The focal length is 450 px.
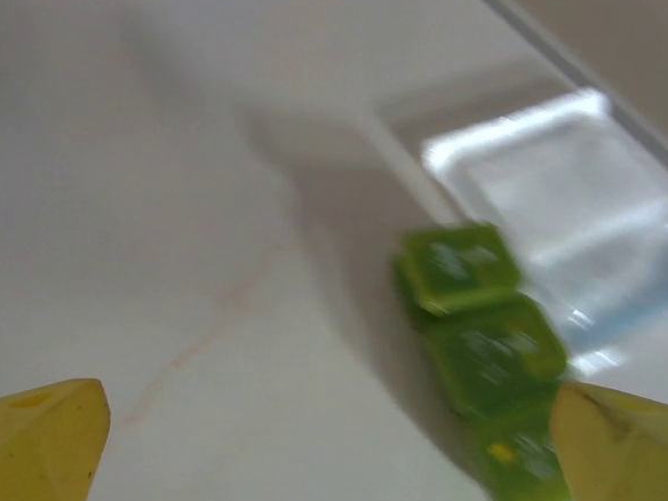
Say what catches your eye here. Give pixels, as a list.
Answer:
- clear plastic tray (555, 188)

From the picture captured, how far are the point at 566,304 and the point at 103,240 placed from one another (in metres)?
0.18

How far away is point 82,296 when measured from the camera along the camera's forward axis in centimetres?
17.0

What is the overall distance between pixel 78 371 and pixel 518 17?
28.9 cm

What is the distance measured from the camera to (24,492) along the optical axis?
0.07 meters

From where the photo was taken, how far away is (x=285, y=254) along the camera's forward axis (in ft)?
0.59

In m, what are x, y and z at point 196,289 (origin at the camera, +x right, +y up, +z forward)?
(-0.053, -0.015, 0.172)

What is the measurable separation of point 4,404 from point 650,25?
34.2cm

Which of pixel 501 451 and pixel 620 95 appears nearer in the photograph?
pixel 501 451

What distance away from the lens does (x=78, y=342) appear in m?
0.16

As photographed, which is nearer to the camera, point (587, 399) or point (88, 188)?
point (587, 399)

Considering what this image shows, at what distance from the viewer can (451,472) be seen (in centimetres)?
14.2

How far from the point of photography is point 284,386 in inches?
6.11

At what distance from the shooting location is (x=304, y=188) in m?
0.20

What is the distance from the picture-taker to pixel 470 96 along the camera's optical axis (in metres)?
0.23

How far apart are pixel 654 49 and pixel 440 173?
0.17 m

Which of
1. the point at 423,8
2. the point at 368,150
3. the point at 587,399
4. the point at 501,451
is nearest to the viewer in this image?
the point at 587,399

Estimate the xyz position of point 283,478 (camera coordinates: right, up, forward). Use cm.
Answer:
(-1.6, -7.1, 14.1)
